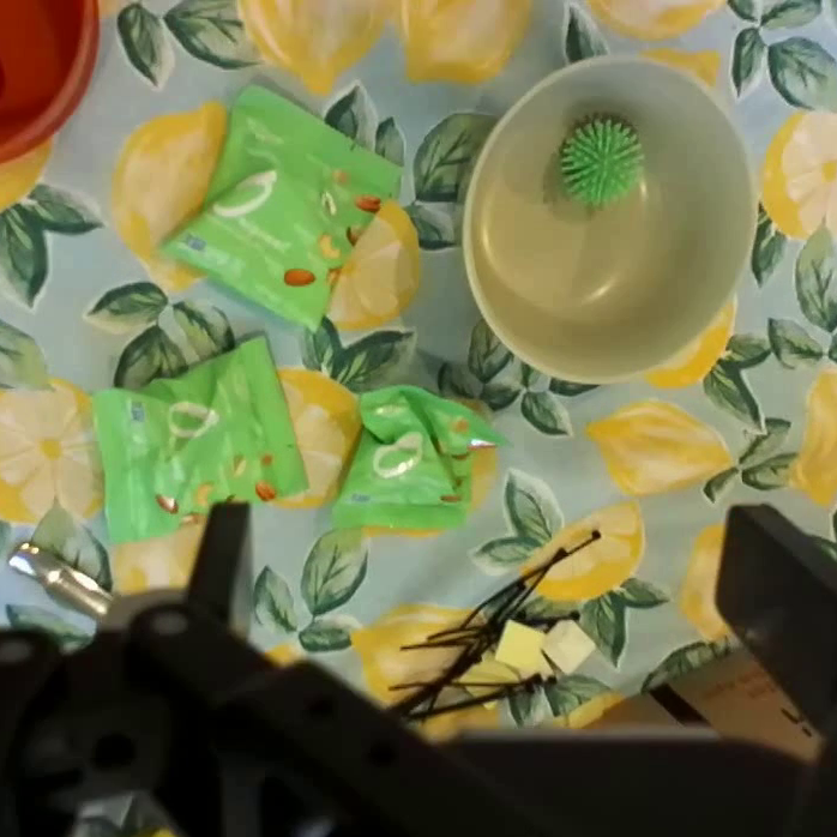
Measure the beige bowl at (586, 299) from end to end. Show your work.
Real size ~ 14.4 cm
Edges: (595, 380), (624, 56)
Size in the image = sqrt((624 - 595)**2 + (380 - 56)**2) = 325 px
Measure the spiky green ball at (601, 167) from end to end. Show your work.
Real size ~ 4.1 cm
Edges: (578, 125), (619, 198)
Size in the image = sqrt((619 - 578)**2 + (198 - 125)**2) = 84 px
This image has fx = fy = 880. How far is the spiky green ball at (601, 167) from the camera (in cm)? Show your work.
Distance from the camera = focal length * real size / size in the image = 880 * 4.1 / 84 = 43.0 cm
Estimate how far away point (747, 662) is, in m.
0.54
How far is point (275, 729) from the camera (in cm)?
8.8
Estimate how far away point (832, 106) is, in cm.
47.7
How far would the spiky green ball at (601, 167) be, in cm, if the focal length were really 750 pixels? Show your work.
Distance from the camera = focal length * real size / size in the image = 750 * 4.1 / 84 = 36.6 cm
